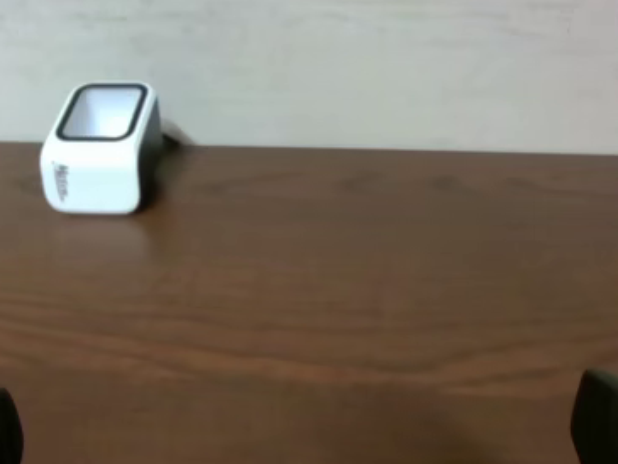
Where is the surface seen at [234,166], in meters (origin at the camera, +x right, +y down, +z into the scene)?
(-0.078, -0.067, 0.567)

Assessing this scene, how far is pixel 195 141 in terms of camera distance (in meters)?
0.61

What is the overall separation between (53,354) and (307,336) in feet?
0.52

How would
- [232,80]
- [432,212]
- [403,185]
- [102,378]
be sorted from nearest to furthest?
[102,378]
[432,212]
[403,185]
[232,80]

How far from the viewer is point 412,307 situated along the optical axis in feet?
1.24

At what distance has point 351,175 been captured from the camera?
1.806 feet

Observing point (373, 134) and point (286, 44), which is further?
point (373, 134)

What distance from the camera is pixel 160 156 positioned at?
54.0 centimetres

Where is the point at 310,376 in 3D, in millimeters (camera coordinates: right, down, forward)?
(1, 85, 323)

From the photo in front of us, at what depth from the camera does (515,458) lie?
0.28 meters

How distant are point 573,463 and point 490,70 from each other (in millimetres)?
393

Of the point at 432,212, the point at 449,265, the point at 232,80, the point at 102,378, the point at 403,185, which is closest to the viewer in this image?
the point at 102,378

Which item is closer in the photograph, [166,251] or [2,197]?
[166,251]

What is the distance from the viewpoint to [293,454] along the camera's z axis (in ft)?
0.91

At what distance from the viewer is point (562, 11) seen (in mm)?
519

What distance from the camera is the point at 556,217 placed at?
18.95 inches

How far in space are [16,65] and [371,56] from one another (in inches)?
15.01

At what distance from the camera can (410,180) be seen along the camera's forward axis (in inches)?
21.36

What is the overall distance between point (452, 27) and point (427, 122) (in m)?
0.10

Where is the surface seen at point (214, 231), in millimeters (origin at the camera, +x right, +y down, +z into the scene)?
(-80, -1, 461)

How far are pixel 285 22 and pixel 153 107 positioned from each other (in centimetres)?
15.5

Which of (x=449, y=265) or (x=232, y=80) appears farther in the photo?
(x=232, y=80)

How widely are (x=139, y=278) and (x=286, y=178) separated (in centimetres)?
19.5
